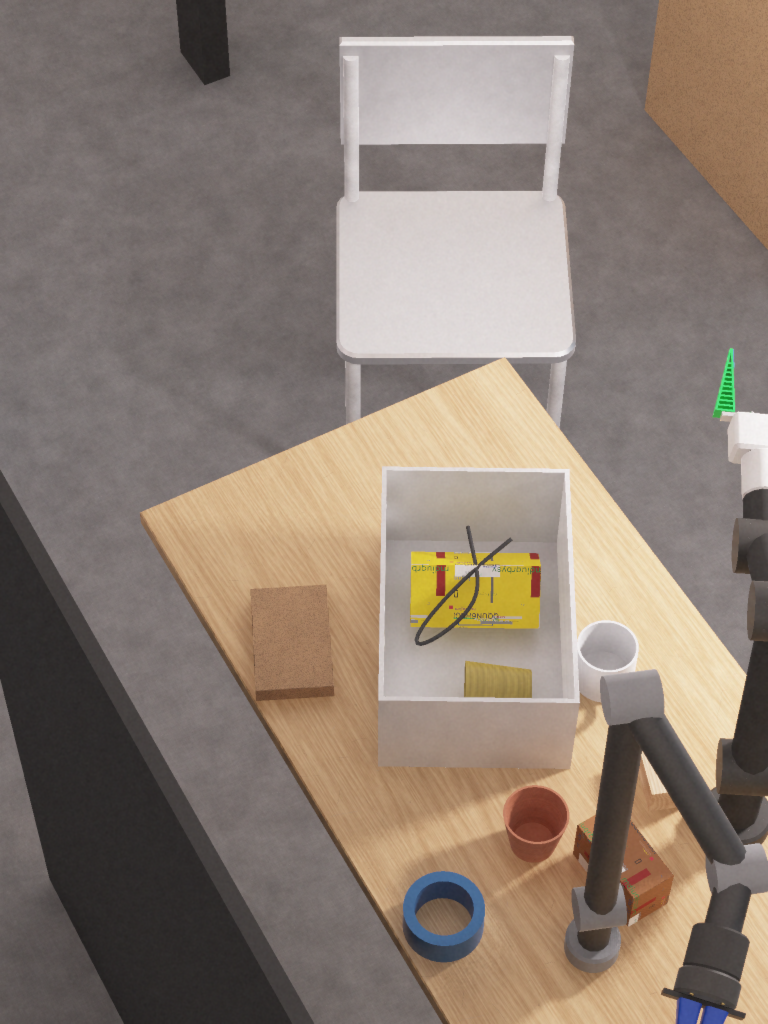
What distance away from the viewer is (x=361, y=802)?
302.2 cm

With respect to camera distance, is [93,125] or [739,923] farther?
[93,125]

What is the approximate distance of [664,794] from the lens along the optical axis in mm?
2985

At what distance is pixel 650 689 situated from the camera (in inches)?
94.79

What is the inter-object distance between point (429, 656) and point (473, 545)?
168mm

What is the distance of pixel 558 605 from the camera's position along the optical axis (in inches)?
126.30

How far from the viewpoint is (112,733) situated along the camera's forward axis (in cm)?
265.3

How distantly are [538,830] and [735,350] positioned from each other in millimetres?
1967

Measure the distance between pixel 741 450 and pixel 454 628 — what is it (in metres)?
0.513

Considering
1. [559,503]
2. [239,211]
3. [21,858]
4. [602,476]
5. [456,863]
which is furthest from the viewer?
[239,211]

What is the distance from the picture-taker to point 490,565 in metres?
3.115

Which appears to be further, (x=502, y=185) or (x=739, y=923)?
(x=502, y=185)

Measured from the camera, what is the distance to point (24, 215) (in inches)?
194.77

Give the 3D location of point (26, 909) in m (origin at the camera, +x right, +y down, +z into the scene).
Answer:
(-0.626, 0.696, 3.961)

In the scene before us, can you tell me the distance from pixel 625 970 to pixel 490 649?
20.02 inches

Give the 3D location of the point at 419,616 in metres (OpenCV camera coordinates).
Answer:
(0.049, 0.145, 3.136)

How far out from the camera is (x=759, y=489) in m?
2.873
